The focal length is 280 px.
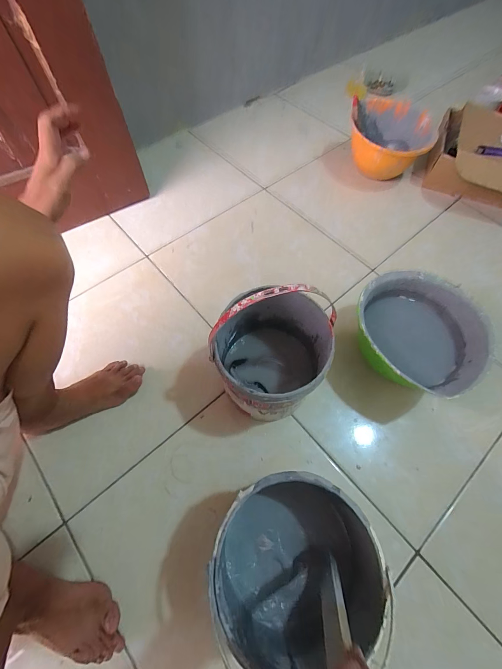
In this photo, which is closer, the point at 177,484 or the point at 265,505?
the point at 265,505

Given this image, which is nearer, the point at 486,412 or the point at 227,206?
the point at 486,412

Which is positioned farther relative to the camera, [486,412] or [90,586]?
[486,412]

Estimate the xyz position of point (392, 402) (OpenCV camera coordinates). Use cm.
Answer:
(27.5, 13.2, 55.2)

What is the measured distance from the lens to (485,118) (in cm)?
90.1

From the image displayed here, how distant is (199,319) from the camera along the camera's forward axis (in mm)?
638

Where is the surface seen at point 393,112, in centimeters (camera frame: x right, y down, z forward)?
(44.8, -69.8, 89.3)

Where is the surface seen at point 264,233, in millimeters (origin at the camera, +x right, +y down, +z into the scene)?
(38, -274, 775)

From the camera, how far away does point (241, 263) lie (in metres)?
0.704

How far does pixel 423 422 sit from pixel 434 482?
102 millimetres

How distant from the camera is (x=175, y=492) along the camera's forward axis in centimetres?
48.0

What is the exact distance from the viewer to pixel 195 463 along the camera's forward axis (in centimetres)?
50.2

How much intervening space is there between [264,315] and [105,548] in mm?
460

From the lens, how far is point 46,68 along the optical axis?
0.511 m

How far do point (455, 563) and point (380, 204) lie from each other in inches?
33.82

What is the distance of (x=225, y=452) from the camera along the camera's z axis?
1.679 ft

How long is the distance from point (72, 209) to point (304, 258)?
632mm

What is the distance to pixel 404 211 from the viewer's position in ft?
2.730

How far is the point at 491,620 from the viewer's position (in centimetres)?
41.5

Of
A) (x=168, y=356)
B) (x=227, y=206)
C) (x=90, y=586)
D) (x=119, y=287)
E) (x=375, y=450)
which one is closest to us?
(x=90, y=586)

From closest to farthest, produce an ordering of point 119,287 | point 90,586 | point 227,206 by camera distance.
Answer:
point 90,586 → point 119,287 → point 227,206

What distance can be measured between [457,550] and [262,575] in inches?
13.01

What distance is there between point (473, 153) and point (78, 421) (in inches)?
46.63
